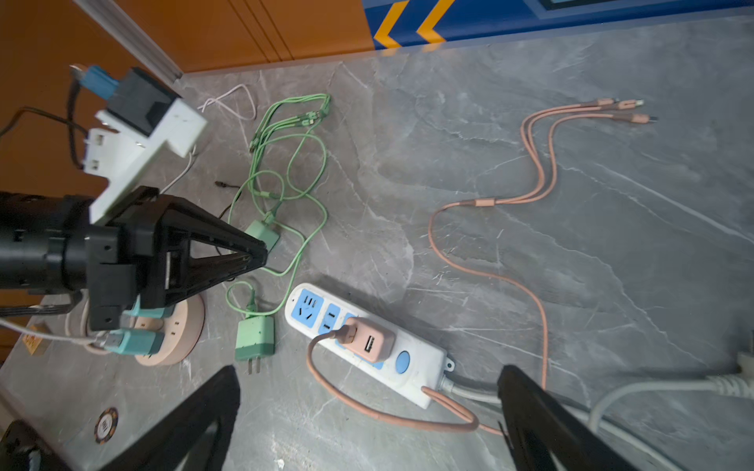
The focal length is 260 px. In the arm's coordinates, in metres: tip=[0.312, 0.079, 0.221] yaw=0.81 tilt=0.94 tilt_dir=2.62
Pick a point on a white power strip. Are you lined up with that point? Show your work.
White power strip: at (318, 311)
Going straight down, the gripper lands at: (429, 370)
Error right in the image ≈ -0.123 m
Error up in the image ≈ 0.055 m
Image right, in the arm's axes = (cos(yaw), sin(yaw)) = (cos(0.81), sin(0.81)) = (0.689, 0.724)
Image up, in the arm's axes = (-sin(yaw), cos(yaw)) = (-0.724, 0.689)
Move = error right × image right + error up × image up = -0.123 × (0.689, 0.724) + 0.055 × (-0.724, 0.689) = (-0.125, -0.051) m
Goal = tip + move = (0.312, 0.079) + (-0.125, -0.051) = (0.187, 0.028) m
Length of the move = √((-0.125)² + (-0.051)²) = 0.135 m
Lined up (within 0.02 m)? 0.135 ≥ 0.02, so no
